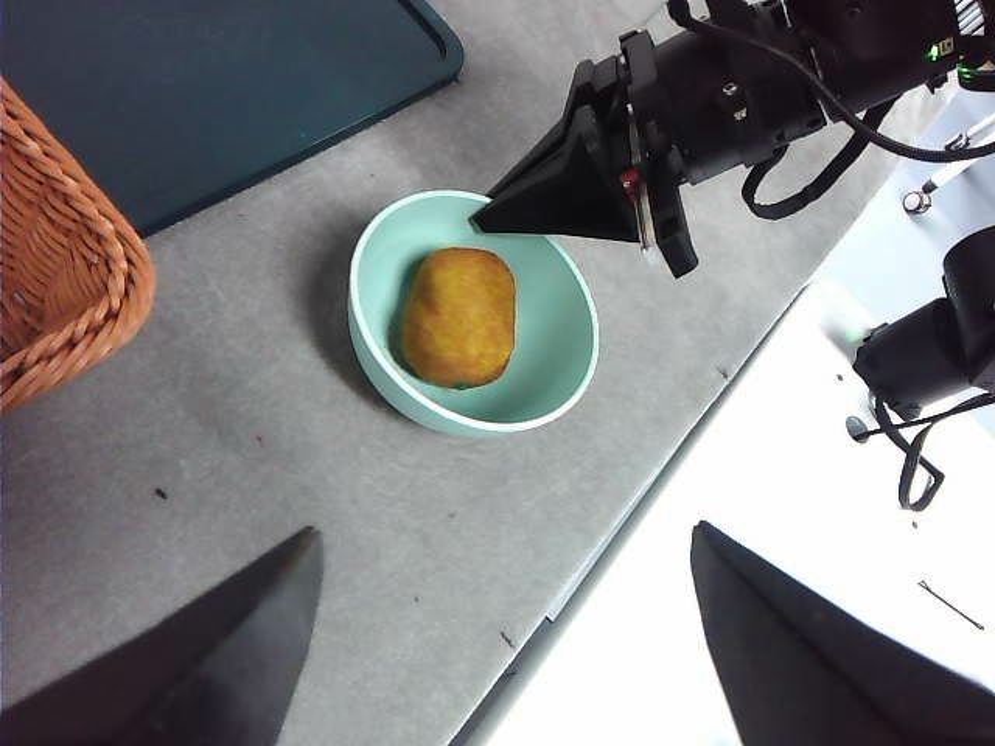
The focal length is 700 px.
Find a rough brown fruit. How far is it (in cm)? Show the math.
Position in the image: (457, 334)
Edges: (457, 247), (457, 387)
Size in pixels = 387 - 247 = 140 px
Physical size ≈ 6.8 cm
Distance from the camera = focal length * physical size / size in pixels = 700 * 6.8 / 140 = 34.0 cm
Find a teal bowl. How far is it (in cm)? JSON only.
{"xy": [551, 369], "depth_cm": 34.7}
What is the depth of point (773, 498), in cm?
41.8
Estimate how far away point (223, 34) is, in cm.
37.6
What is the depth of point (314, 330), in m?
0.34
